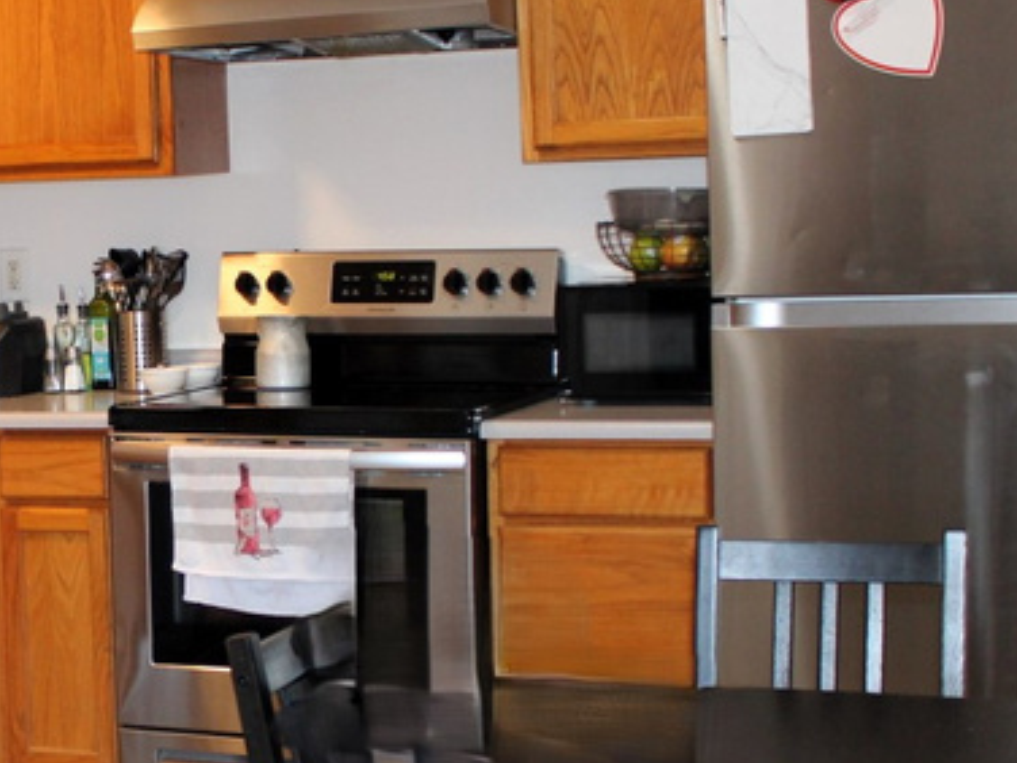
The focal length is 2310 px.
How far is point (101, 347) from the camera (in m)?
5.215
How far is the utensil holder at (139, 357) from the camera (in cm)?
521.9
